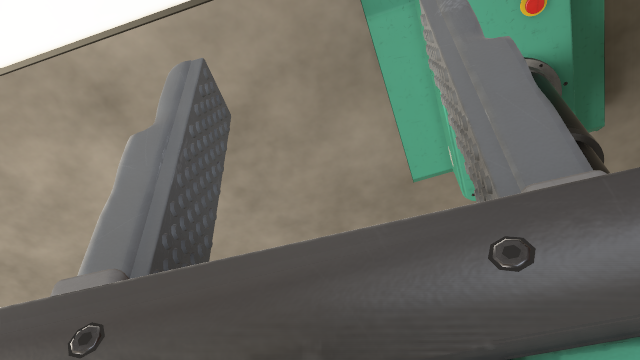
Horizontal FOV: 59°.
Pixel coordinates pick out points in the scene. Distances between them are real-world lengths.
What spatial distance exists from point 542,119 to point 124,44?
4.230ft

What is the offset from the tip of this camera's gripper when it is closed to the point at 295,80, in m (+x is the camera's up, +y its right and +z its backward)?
(0.205, -0.058, -1.186)

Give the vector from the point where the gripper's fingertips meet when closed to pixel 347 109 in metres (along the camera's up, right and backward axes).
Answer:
(0.143, 0.069, -1.246)

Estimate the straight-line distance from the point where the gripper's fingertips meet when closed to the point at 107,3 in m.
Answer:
0.375

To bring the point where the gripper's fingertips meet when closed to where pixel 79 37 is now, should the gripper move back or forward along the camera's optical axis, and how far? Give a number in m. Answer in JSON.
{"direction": "forward", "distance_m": 0.332}

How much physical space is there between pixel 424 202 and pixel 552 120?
1.539 meters

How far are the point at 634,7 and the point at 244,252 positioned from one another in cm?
119.8

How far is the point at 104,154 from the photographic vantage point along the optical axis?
1438mm

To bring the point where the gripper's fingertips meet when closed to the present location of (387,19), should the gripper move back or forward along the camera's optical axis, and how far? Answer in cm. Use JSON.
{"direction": "forward", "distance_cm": 96.6}

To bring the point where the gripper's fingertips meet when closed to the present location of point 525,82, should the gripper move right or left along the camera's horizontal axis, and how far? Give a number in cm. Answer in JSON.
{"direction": "right", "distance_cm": 3.7}

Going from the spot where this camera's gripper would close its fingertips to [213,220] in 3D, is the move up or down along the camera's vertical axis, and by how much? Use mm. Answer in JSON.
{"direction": "down", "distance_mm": 41}

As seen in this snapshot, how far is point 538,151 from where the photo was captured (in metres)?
0.087

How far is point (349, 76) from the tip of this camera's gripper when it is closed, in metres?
1.209

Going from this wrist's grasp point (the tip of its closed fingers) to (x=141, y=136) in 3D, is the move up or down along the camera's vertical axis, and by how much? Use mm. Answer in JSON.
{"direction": "down", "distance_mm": 22}

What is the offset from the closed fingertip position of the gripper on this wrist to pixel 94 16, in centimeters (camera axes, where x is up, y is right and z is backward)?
(10.4, -18.8, -31.8)

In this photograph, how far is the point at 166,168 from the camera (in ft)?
0.373

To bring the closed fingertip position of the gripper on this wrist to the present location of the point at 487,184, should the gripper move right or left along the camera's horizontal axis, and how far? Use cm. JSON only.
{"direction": "right", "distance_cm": 2.7}

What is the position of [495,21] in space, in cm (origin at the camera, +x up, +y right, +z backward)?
(28.7, 31.8, -101.6)

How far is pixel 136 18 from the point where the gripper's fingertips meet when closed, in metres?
0.376

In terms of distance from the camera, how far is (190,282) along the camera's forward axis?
7.0cm
